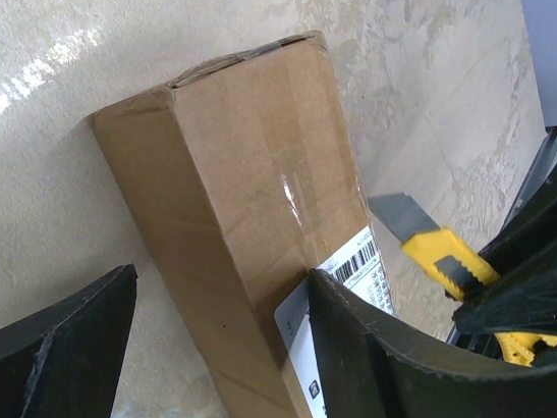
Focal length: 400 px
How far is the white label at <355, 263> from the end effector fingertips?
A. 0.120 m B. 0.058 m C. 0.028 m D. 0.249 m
B. 0.058 m
